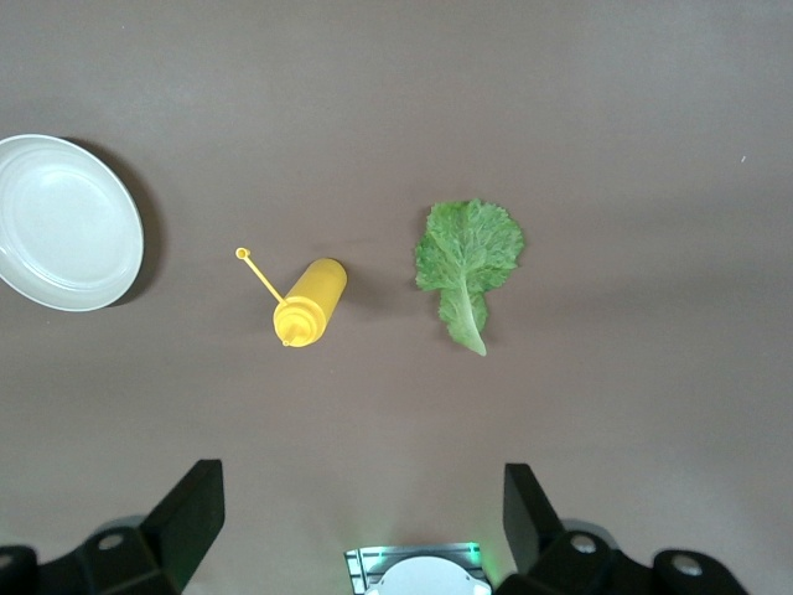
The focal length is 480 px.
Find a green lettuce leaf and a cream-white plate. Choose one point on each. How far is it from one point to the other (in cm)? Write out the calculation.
Green lettuce leaf: pixel (467, 264), depth ≈ 52.3 cm
Cream-white plate: pixel (65, 221), depth ≈ 54.7 cm
Difference in the image plane ≈ 46.2 cm
Depth difference = 54.7 - 52.3 = 2.4 cm
Distance = sqrt(difference in the image plane^2 + depth difference^2) = sqrt(46.2^2 + 2.4^2) = 46.3 cm
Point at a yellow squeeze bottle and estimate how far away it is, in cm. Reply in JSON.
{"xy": [310, 303], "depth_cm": 42.6}
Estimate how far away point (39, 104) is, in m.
0.511
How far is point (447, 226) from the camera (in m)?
0.518
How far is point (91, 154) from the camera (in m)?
0.503
